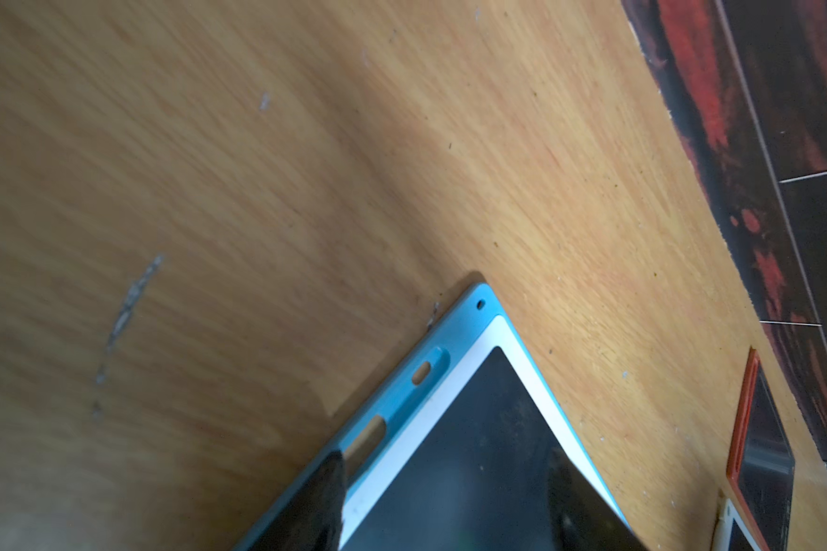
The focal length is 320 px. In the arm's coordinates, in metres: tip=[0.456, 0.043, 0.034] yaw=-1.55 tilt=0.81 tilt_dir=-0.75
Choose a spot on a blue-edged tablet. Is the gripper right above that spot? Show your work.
Blue-edged tablet: pixel (445, 499)
Going straight down, the gripper lands at: (403, 441)
Error right in the picture ≈ 0.018 m
Error up in the picture ≈ -0.024 m
Picture right, in the arm's axes = (cos(yaw), sin(yaw)) = (cos(-1.55), sin(-1.55)) = (0.021, -1.000)
Picture up, in the arm's axes = (-sin(yaw), cos(yaw)) = (1.000, 0.021)
Move = error right × picture right + error up × picture up = 0.018 × (0.021, -1.000) + (-0.024) × (1.000, 0.021) = (-0.024, -0.019) m
Goal = tip + move = (0.456, 0.043) + (-0.024, -0.019) = (0.432, 0.024) m
Length of the move = √((-0.024)² + (-0.019)²) = 0.031 m
Lined up (within 0.02 m)? 0.031 ≥ 0.02, so no
